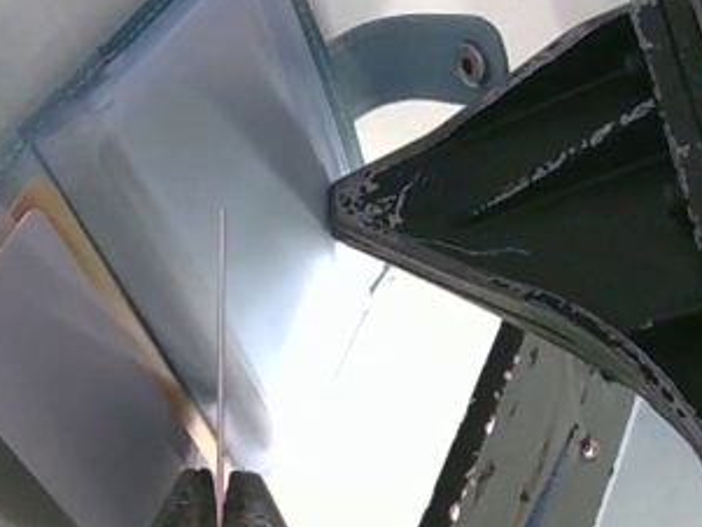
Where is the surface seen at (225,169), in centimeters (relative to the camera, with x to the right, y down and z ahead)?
(-2.6, -1.9, 20.3)

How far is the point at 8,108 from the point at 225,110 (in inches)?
1.84

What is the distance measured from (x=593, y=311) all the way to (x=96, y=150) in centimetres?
9.5

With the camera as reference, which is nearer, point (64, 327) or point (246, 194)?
point (64, 327)

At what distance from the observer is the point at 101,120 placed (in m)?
0.173

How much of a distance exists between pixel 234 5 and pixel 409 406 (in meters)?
0.139

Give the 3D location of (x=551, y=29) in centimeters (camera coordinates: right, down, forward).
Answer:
(6.7, -7.9, 36.1)

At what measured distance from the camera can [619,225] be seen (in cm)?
19.8

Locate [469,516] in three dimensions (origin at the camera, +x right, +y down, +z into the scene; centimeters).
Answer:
(3.9, 8.4, 33.4)

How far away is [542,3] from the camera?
0.354 metres

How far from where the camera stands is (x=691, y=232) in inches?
7.42

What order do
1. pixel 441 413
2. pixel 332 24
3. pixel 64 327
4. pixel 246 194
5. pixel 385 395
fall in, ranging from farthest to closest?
pixel 441 413
pixel 385 395
pixel 332 24
pixel 246 194
pixel 64 327

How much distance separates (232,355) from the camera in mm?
209

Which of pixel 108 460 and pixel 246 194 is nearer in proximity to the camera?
pixel 108 460

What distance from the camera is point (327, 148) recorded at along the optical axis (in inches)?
9.18

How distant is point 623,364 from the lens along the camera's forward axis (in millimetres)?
184

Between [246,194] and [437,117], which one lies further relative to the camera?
[437,117]

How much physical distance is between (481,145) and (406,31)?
0.036 m

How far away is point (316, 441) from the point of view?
0.257m

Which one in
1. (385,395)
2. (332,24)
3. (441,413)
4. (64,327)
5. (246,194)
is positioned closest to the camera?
(64,327)

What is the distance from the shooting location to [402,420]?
0.294 metres

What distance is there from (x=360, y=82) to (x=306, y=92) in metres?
0.026

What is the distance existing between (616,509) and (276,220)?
11.77 inches
